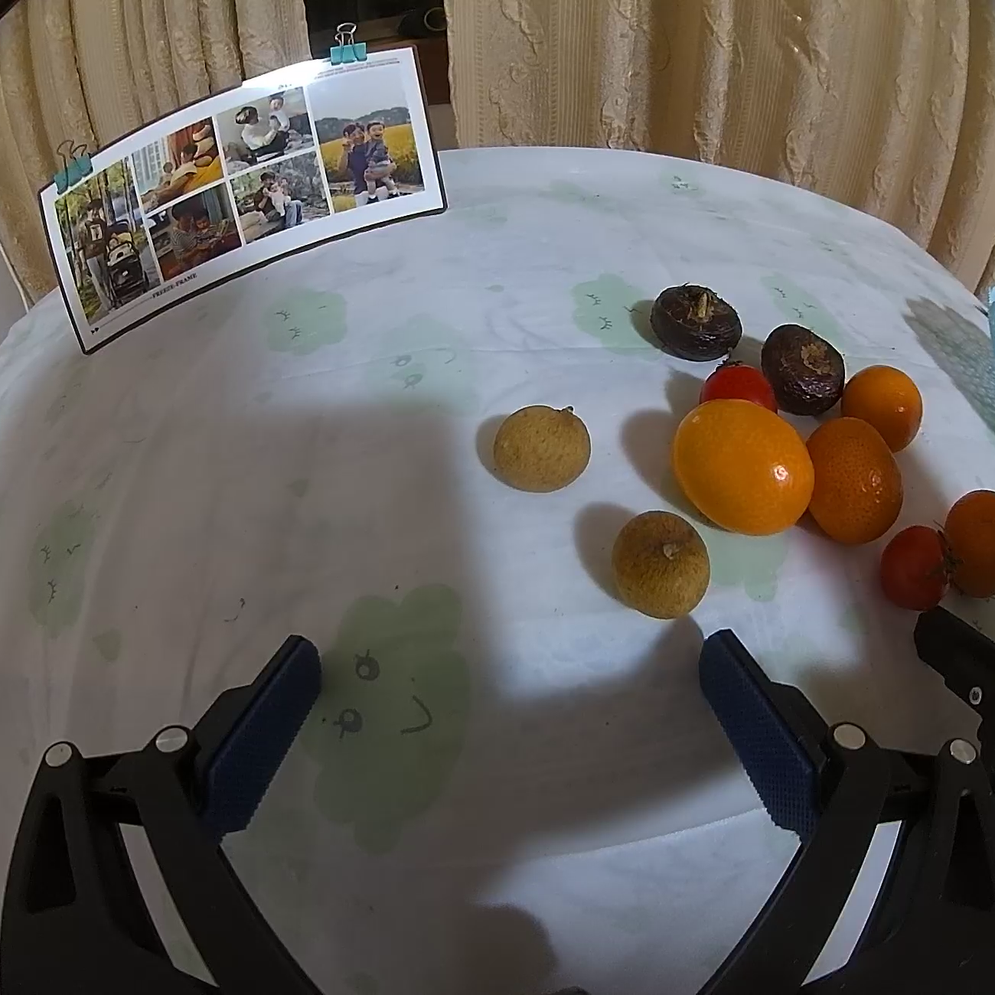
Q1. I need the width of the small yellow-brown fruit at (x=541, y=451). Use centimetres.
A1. I'd say 2.8cm.

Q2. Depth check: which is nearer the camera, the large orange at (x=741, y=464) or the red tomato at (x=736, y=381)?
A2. The large orange sits closer.

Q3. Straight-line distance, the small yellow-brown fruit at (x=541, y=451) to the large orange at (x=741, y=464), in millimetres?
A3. Just about 55mm.

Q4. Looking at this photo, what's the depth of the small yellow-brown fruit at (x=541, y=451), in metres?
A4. It's 0.130m away.

